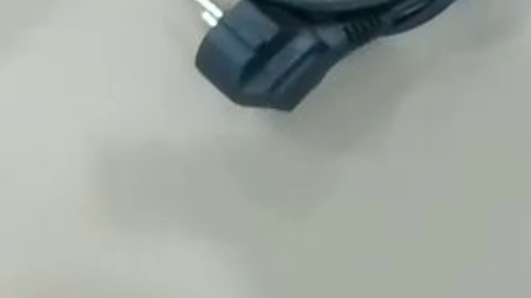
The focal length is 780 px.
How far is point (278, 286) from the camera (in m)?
0.311
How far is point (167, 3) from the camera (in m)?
0.294
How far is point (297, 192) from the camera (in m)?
0.305
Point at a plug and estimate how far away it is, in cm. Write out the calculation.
Location: (263, 56)
Edges: (243, 105), (277, 7)
Apparent size = sqrt((277 - 243)**2 + (105 - 7)**2) = 104 px
Real size ~ 3.7 cm
Depth = focal length * real size / apparent size = 780 * 3.7 / 104 = 27.8 cm
